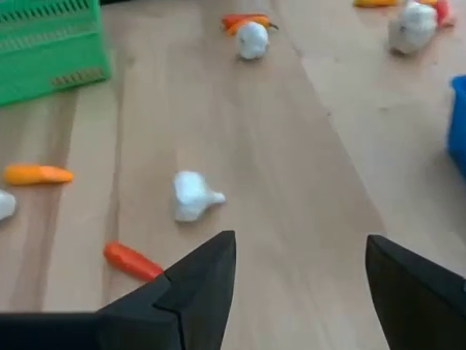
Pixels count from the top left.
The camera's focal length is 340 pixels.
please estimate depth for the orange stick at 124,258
22.2 cm.

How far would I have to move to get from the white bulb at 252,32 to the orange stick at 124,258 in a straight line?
25.2 cm.

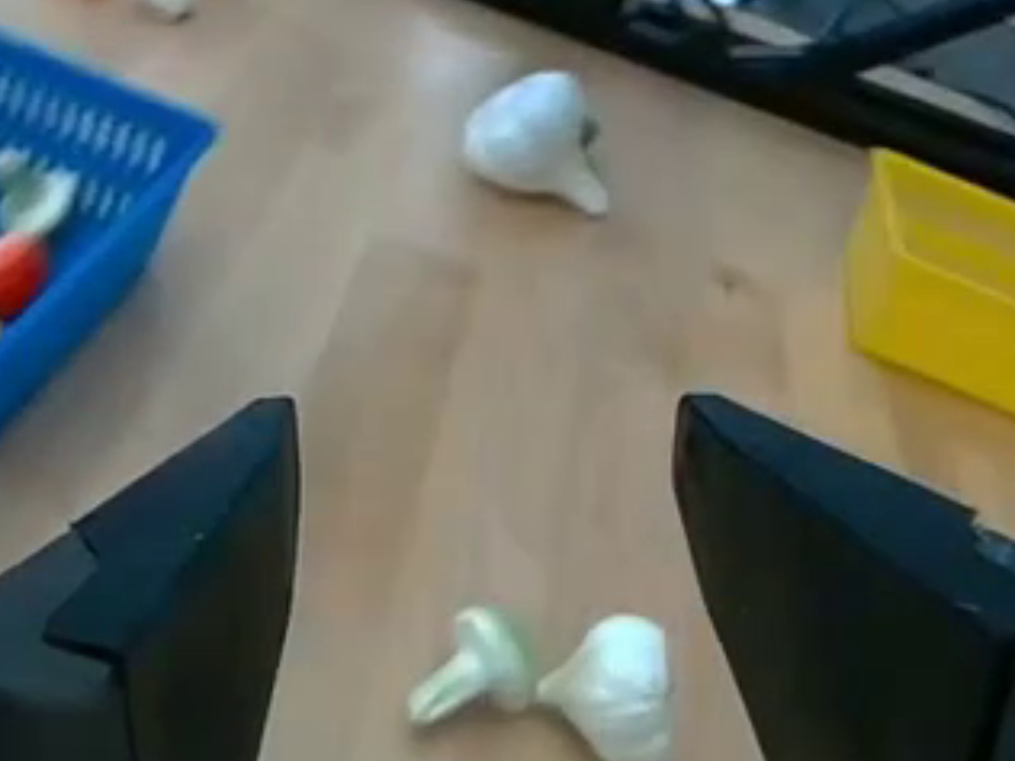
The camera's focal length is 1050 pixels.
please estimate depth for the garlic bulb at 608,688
27.0 cm.

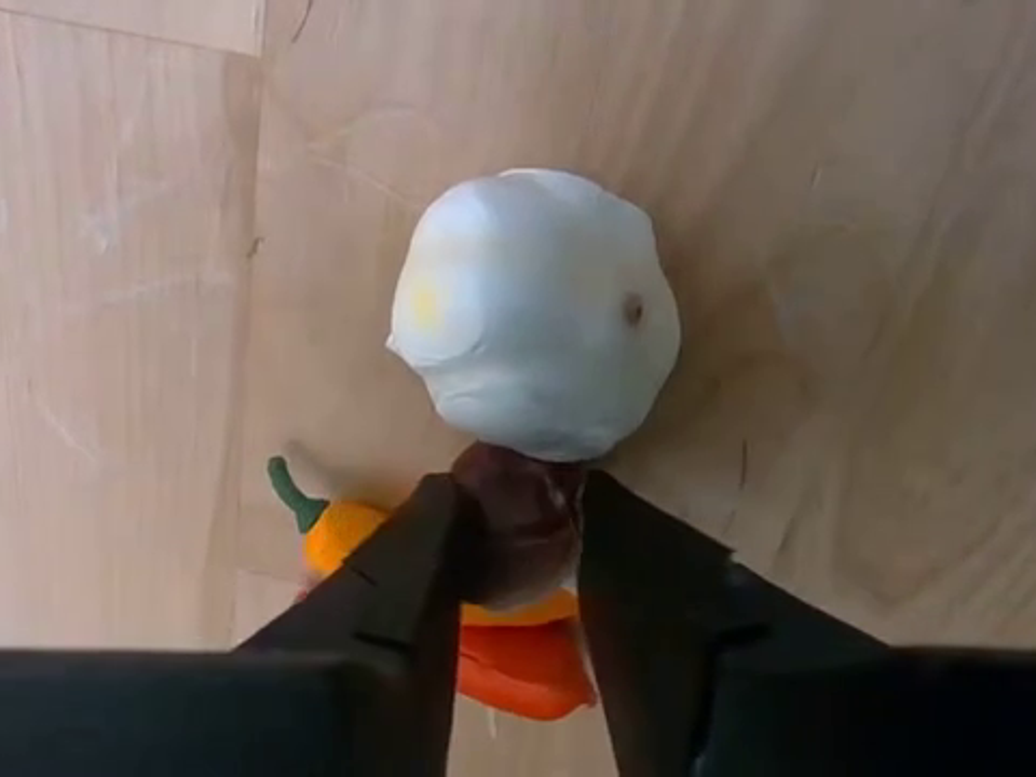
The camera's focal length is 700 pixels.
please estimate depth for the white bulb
7.4 cm.

